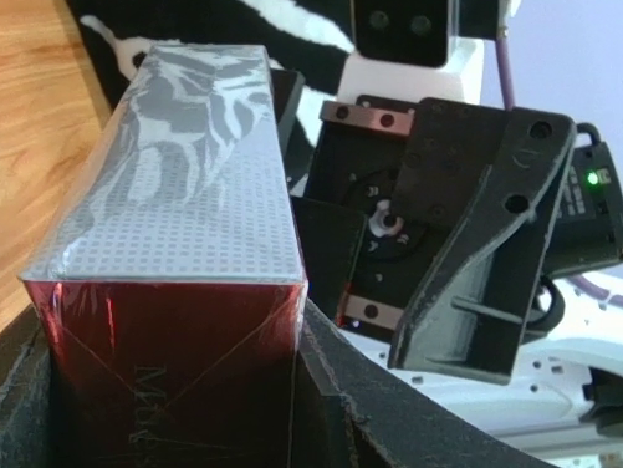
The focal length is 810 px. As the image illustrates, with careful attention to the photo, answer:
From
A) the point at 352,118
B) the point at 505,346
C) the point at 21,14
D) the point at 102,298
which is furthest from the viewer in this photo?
the point at 21,14

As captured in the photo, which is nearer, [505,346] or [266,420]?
[266,420]

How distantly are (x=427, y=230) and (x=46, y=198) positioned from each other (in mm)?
363

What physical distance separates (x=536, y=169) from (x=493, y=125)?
0.109 ft

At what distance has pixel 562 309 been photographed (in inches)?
18.83

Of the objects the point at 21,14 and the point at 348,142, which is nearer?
the point at 348,142

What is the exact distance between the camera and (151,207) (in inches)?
4.71

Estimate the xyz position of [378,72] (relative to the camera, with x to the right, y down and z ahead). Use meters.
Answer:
(0.028, -0.071, 0.364)

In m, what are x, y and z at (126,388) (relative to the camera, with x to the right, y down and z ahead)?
(-0.026, 0.021, 0.110)

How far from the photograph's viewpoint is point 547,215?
0.310m

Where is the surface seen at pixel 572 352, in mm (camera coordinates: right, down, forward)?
(160, 74, 541)

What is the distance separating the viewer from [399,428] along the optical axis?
8.6cm

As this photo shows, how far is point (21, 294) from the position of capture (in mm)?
542

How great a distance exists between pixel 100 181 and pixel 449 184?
0.217 metres

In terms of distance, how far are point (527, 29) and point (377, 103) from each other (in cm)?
55.6

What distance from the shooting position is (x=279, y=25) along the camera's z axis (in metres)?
0.699

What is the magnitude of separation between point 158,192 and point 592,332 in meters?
0.443

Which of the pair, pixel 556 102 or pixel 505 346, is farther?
pixel 556 102

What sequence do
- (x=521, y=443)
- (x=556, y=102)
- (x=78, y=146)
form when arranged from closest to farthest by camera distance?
(x=78, y=146) → (x=556, y=102) → (x=521, y=443)

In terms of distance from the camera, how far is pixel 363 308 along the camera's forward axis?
0.339m

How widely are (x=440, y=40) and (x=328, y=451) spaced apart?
281 mm

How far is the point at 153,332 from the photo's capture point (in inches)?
4.19

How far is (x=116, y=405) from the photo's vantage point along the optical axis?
0.112 m
